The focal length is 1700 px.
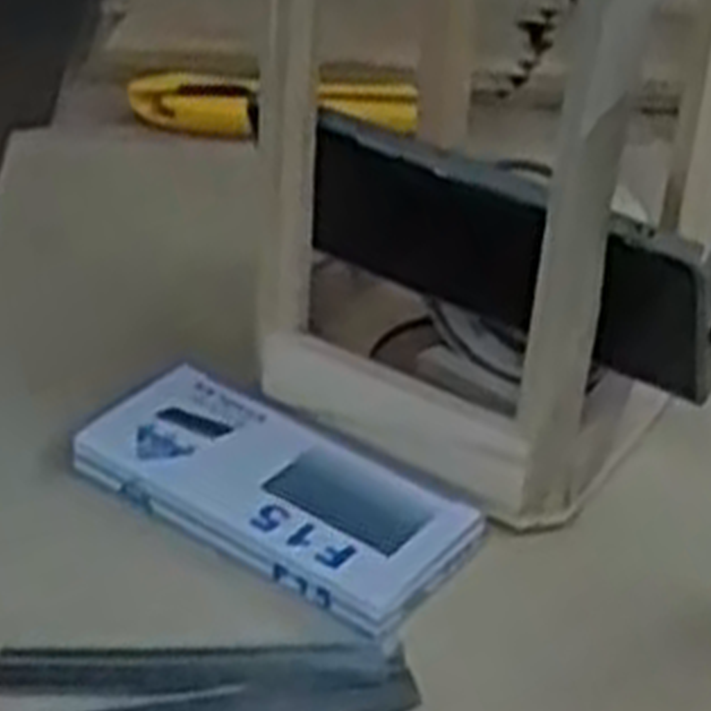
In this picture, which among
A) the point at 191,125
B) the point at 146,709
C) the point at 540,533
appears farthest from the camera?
the point at 191,125

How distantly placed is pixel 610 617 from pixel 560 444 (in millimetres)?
56

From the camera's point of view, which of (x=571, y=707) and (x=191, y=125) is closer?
(x=571, y=707)

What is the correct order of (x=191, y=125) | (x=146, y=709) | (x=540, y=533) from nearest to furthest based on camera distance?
(x=146, y=709) → (x=540, y=533) → (x=191, y=125)

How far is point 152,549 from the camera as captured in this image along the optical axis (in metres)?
0.53

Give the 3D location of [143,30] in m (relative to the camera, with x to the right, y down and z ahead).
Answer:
(-0.097, -0.150, 0.802)

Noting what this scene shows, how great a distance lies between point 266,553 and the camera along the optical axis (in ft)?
1.71

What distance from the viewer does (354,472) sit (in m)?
0.55

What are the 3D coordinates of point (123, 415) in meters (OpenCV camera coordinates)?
(-0.076, 0.020, 0.569)

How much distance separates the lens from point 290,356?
57.8cm

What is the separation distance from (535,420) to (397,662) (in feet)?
0.29

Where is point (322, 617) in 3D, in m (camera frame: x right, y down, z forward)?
(-0.010, 0.078, 0.506)

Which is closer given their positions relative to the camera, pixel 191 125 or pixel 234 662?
pixel 234 662

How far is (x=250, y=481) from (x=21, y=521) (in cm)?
7.2

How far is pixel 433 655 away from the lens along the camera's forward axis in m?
0.50

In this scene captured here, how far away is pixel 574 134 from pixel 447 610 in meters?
0.15

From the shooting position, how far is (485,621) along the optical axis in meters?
0.52

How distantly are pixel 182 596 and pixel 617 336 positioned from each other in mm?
158

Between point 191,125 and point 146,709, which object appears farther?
point 191,125

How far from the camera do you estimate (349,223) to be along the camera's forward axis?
57.1 centimetres

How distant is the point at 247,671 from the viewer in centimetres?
49.0

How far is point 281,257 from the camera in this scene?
1.852 ft
